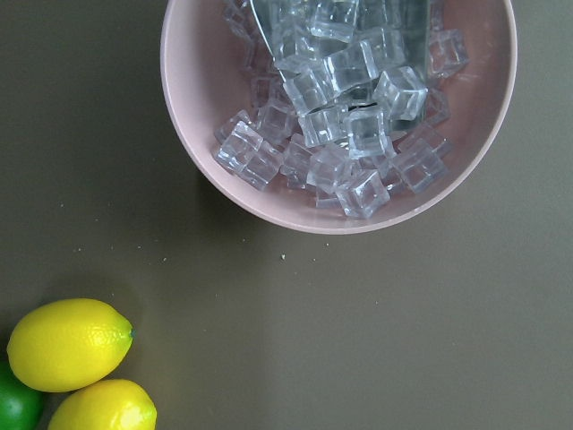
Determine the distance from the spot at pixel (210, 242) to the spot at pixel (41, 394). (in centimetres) 19.1 centimetres
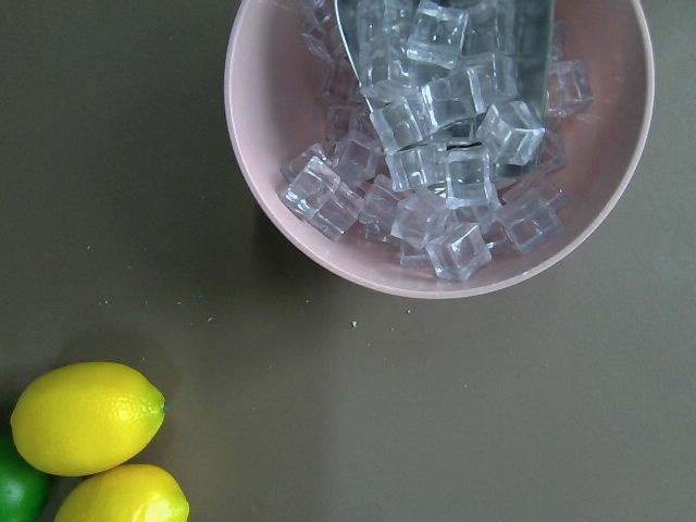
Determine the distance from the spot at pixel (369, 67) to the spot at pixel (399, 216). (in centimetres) 7.7 centimetres
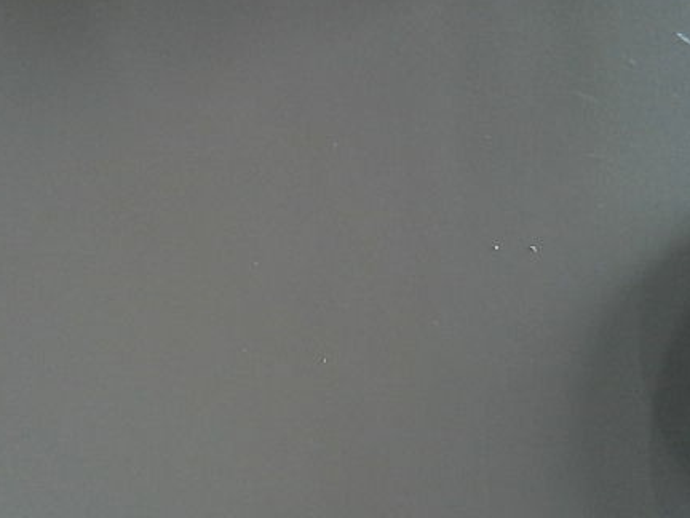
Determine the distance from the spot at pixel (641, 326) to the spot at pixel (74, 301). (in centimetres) 26.3 centimetres
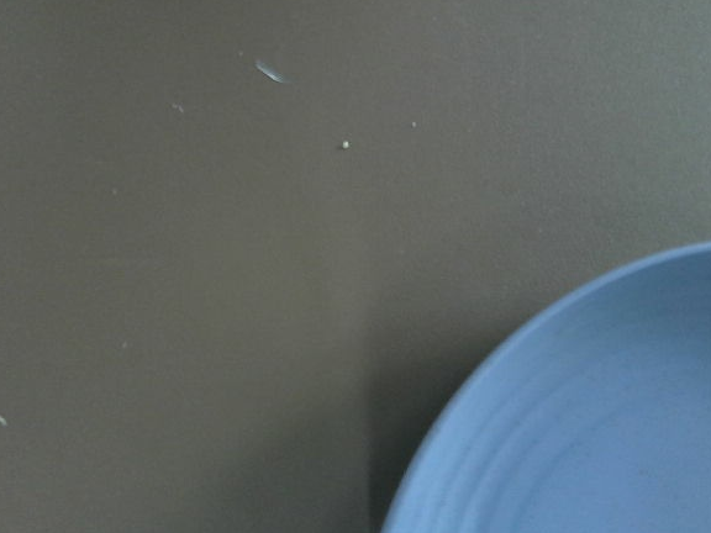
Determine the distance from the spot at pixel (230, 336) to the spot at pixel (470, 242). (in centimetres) 7.7 centimetres
